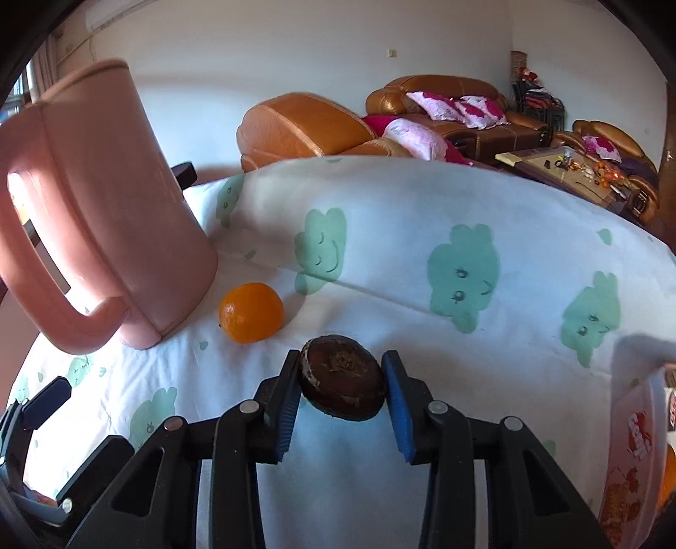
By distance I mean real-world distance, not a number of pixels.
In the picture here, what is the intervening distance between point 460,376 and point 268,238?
0.17 m

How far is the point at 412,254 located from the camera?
0.504 feet

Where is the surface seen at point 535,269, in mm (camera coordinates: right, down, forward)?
(112, -12, 118)

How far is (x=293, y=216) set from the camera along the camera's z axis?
0.613ft

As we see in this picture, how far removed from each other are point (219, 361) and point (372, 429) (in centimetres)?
10.6

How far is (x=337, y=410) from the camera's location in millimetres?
92

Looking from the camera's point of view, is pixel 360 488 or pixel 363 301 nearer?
pixel 360 488

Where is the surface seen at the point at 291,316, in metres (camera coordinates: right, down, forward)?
(-0.033, 0.017, 0.170)

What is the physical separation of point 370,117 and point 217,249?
4.166ft

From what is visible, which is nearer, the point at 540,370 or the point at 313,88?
the point at 540,370

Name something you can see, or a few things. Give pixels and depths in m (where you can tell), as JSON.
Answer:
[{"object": "box", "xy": [634, 444]}, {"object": "orange", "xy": [250, 311], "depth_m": 0.147}, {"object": "tablecloth", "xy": [423, 296], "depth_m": 0.158}, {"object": "dark brown fruit", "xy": [342, 389], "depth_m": 0.094}, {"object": "pink jug", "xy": [102, 237]}]

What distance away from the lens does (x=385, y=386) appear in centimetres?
10.2

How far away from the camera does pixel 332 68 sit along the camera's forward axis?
1.62 m

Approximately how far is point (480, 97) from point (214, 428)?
3178 millimetres

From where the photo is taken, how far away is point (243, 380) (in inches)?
5.60

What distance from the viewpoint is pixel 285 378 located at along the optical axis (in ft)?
0.30

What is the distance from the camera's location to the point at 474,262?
136 mm

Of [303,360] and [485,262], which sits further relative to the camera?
[485,262]
